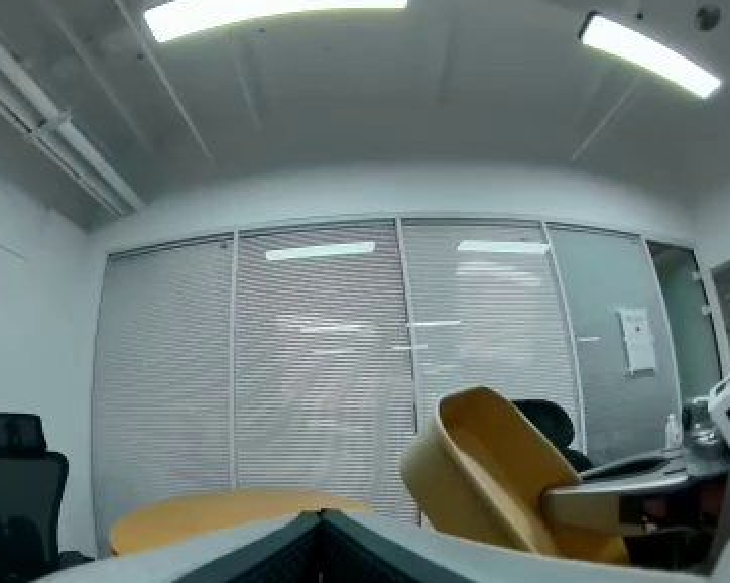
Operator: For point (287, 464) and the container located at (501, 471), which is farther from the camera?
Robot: point (287, 464)
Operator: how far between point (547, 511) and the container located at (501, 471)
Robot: ~0.05m
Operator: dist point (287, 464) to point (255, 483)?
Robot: ~0.23m
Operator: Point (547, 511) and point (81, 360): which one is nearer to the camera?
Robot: point (547, 511)
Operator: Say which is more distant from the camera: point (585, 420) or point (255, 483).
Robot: point (585, 420)
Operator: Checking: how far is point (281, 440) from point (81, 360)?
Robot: ~1.61m
